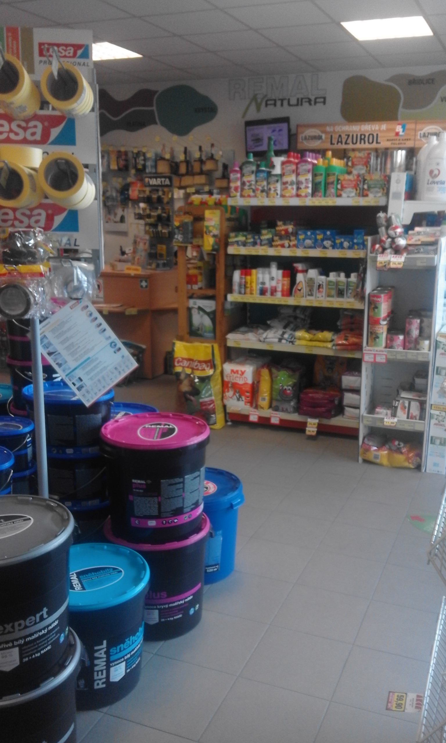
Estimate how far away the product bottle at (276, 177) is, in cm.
383.4
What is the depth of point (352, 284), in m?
3.771
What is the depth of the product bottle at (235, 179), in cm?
392.5
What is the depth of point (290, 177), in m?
3.769
